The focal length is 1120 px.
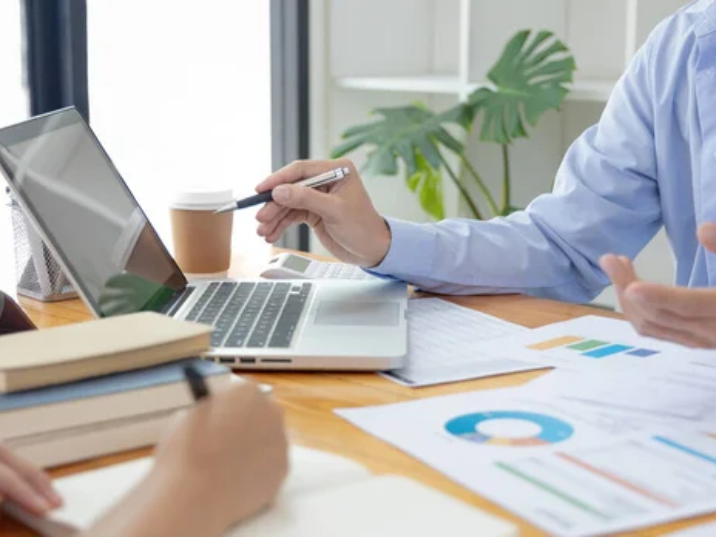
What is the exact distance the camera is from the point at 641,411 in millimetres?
954

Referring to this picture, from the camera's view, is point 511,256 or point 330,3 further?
point 330,3

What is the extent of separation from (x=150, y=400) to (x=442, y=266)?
0.62m

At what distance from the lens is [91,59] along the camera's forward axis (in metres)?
2.52

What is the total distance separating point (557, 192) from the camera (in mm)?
1558

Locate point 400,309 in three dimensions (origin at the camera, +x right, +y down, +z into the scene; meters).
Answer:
(0.05, 0.05, 1.29)

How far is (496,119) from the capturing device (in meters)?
2.67

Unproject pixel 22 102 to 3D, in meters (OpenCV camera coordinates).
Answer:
(-0.72, -0.35, 2.38)

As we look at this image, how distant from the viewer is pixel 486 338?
3.98 ft

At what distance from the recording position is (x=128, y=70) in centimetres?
262

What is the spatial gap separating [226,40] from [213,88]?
130mm

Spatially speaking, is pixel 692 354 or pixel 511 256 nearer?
pixel 692 354

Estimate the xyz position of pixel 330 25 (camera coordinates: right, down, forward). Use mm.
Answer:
(-72, -648, 2978)

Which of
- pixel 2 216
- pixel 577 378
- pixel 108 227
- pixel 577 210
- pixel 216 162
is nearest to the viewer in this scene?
pixel 577 378

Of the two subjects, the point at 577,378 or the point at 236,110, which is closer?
the point at 577,378

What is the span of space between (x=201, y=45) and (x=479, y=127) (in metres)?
0.80

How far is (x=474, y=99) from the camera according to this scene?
2698 millimetres

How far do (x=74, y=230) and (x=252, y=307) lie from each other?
22 cm

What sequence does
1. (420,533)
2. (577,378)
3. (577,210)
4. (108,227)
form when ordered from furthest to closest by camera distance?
(577,210) → (108,227) → (577,378) → (420,533)

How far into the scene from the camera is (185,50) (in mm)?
2750

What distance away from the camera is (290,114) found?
2.98 meters

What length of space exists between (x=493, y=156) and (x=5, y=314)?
2174 millimetres

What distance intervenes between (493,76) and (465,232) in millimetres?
1294
